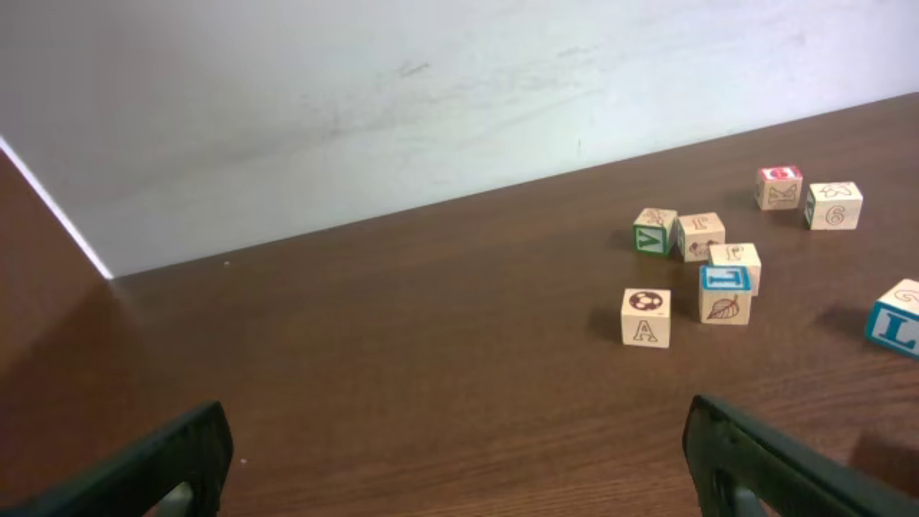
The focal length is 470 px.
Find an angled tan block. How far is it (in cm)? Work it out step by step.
Location: (834, 198)
Opposite edges: (834, 183), (834, 229)
Size in the image = 229 − 183 = 46 px
Real size ≈ 3.8 cm
Depth = focal length × real size ÷ size in the image = 470 × 3.8 ÷ 46 = 38.8 cm
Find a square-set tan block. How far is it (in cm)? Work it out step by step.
Location: (646, 302)
Opposite edges: (645, 289), (645, 345)
Size in the image = 345 − 289 = 56 px
Real size ≈ 3.9 cm
Depth = focal length × real size ÷ size in the image = 470 × 3.9 ÷ 56 = 32.7 cm
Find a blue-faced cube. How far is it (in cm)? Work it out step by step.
Location: (725, 287)
Opposite edges: (725, 266), (725, 323)
Size in the image = 323 − 266 = 57 px
Real size ≈ 4.0 cm
Depth = focal length × real size ÷ size in the image = 470 × 4.0 ÷ 57 = 33.0 cm
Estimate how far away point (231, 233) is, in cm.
65.6
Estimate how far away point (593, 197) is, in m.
0.54
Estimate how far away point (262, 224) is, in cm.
65.1
